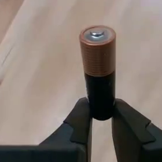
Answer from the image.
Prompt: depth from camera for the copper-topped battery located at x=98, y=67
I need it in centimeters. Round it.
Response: 8 cm.

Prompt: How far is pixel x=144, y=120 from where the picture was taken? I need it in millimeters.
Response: 77 mm.

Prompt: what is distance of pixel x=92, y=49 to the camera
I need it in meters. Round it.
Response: 0.07 m.

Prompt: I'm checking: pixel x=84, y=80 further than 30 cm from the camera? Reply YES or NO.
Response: NO.

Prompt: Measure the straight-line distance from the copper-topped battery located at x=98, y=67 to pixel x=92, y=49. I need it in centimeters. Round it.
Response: 1 cm.

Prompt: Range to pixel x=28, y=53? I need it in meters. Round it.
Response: 0.20 m.

